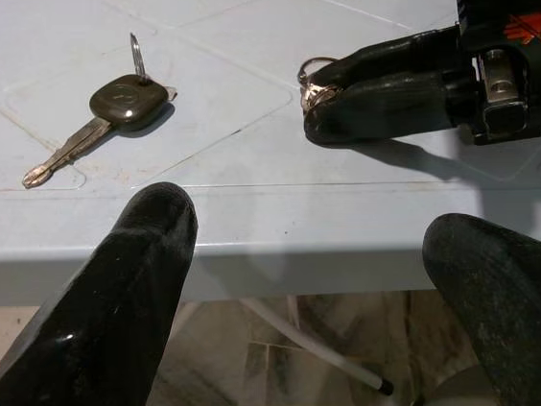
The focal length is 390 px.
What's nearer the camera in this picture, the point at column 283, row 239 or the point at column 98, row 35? the point at column 283, row 239
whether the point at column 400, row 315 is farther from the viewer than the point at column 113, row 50 yes
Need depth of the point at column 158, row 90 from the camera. around 19.7 centimeters
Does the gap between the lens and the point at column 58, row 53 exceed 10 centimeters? yes
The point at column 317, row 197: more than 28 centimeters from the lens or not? no
